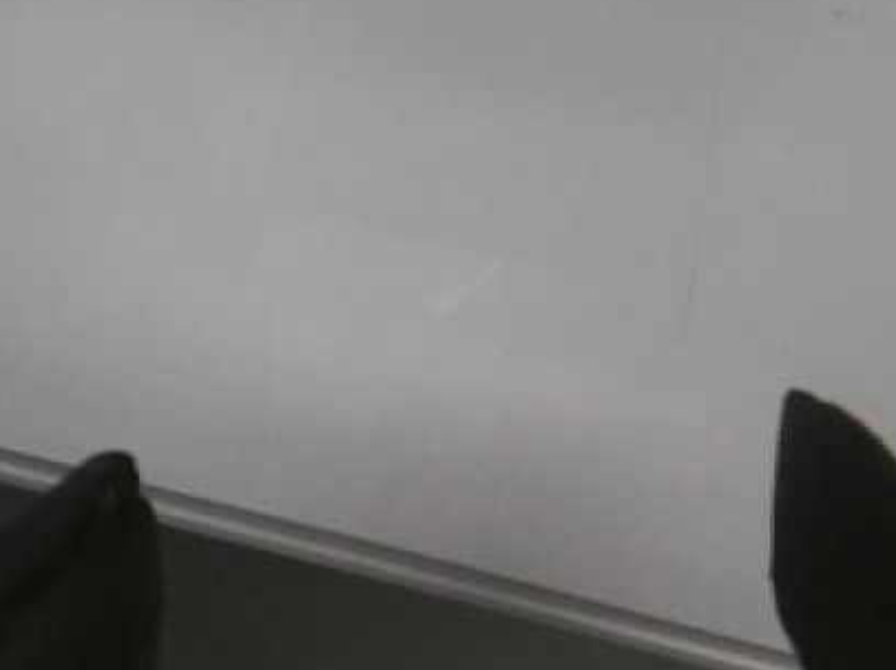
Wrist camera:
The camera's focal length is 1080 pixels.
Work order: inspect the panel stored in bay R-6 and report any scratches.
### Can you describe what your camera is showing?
Two dark gripper fingers are in front of a plain, pale grey surface with a shiny rim along its lower edge and a dark grey area beyond it.

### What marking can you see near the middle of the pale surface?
A faint, light diagonal streak

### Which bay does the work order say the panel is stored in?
The panel is stored in bay R-6.

### Q: in the end effector's frame, how should the end effector translate to align with the spot at (414, 49) (metres)?
Left by 0.012 metres / up by 0.009 metres

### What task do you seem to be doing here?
Unclear; nothing is being gripped

